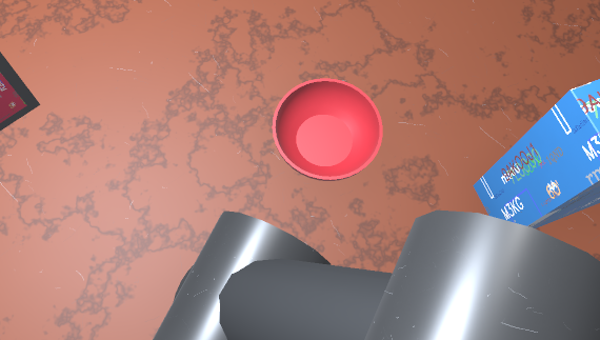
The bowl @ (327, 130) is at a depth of 0.615 m.
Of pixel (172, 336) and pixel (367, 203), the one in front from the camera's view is pixel (172, 336).
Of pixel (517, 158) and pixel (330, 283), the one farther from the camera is pixel (517, 158).
